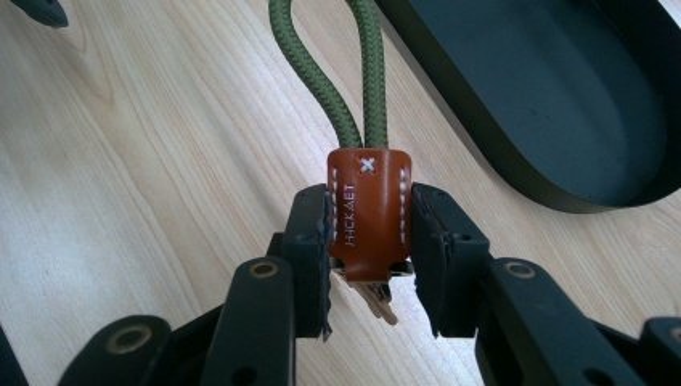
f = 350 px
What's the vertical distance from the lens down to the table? ~208mm
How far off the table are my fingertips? ~98mm
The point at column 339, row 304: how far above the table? ~0mm
